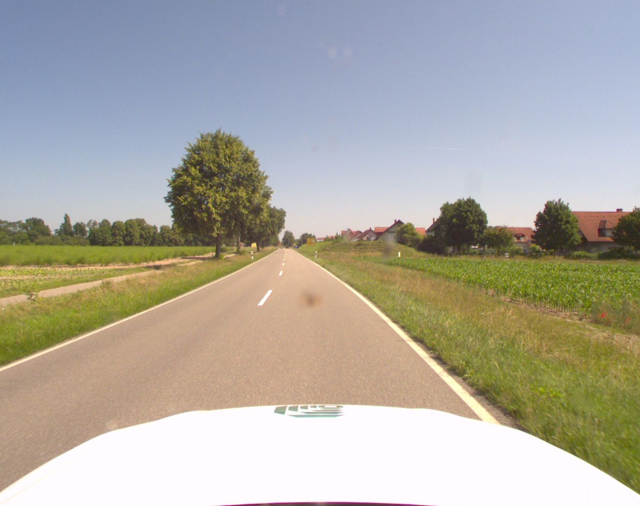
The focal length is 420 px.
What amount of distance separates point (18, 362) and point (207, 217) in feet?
97.3

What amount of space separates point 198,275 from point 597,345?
17628mm

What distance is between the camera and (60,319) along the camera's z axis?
8.44 meters

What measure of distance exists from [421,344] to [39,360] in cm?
558

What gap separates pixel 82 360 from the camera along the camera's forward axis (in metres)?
5.92

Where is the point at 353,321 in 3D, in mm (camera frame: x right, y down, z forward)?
(636, 1353, 8628)

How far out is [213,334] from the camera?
7570 mm

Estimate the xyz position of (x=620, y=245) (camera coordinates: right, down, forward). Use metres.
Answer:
(53.73, -1.33, 78.80)

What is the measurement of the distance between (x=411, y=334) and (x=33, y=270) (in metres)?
42.6

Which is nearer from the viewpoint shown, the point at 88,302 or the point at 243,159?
the point at 88,302

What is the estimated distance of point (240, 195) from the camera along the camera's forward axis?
35549 mm

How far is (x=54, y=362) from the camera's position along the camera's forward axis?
5.89m

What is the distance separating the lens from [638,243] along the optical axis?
6888 cm

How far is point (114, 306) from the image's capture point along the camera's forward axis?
9.94 meters

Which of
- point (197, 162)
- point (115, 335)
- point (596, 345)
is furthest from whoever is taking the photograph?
point (197, 162)

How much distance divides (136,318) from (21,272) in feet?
117

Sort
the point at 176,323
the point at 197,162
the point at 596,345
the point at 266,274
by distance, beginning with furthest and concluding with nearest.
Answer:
the point at 197,162 → the point at 266,274 → the point at 176,323 → the point at 596,345

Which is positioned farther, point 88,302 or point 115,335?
point 88,302

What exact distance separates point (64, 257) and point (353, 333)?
46512 millimetres

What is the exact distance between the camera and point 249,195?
124 ft

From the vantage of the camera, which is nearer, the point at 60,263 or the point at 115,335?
the point at 115,335

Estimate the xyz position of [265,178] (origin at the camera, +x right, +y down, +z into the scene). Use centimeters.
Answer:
(-501, -675, 3827)

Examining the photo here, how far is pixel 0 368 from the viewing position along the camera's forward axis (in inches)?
220
